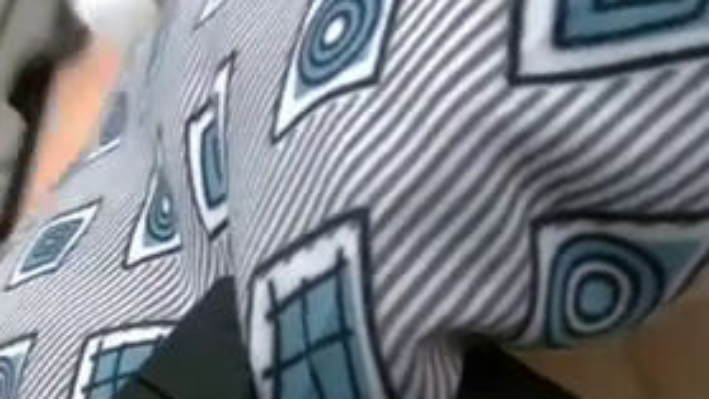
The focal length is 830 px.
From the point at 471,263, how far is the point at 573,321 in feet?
0.044

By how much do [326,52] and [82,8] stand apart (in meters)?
0.256

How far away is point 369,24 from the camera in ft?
0.279

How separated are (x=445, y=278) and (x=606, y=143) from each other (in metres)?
0.018

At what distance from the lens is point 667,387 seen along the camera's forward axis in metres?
0.181

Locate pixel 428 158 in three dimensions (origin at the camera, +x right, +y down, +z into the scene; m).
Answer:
(0.006, -0.004, 0.077)

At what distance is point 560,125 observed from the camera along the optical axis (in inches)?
2.98

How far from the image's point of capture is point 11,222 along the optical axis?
36.5cm

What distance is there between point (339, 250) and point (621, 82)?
0.095ft

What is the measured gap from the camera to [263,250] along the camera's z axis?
8.4cm

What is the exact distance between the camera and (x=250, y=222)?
0.287 feet

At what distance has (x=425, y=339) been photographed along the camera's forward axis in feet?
0.250

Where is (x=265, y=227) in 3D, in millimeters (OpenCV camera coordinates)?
(-10, 3, 85)

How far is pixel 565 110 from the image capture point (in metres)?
0.076

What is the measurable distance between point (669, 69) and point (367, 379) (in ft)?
0.124

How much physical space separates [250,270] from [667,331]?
130 mm

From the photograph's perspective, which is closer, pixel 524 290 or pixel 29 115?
pixel 524 290

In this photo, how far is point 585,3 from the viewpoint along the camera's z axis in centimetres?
7.5

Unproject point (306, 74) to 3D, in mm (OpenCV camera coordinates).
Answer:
(-6, -14, 89)
